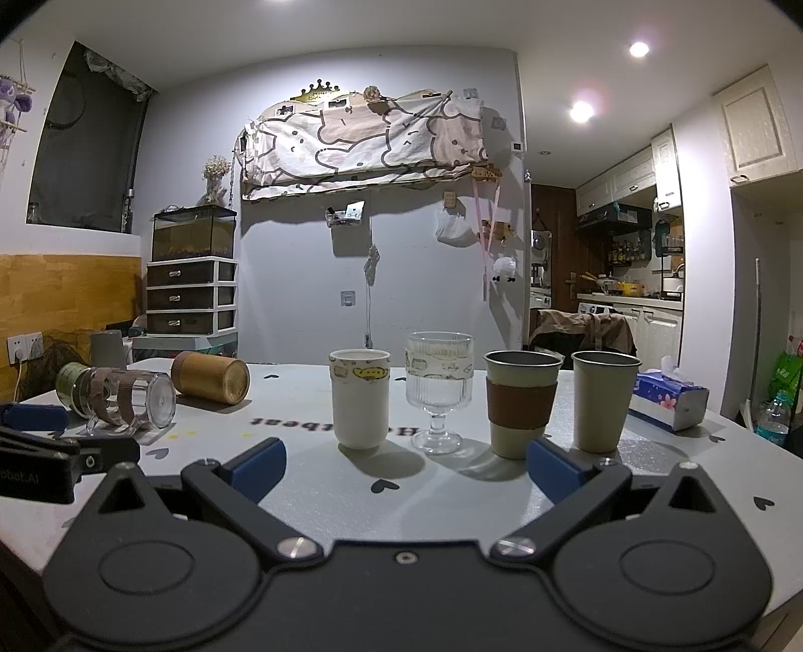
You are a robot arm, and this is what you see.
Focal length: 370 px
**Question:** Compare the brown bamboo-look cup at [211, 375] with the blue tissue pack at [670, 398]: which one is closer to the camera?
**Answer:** the blue tissue pack

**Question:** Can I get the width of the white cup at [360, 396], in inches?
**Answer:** about 2.4in

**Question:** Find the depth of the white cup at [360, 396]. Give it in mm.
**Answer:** about 373mm

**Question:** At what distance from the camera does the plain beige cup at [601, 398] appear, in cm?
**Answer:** about 35.4cm

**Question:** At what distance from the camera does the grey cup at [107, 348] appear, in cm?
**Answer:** about 46.7cm

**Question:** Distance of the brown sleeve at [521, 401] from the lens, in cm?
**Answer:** about 35.0cm

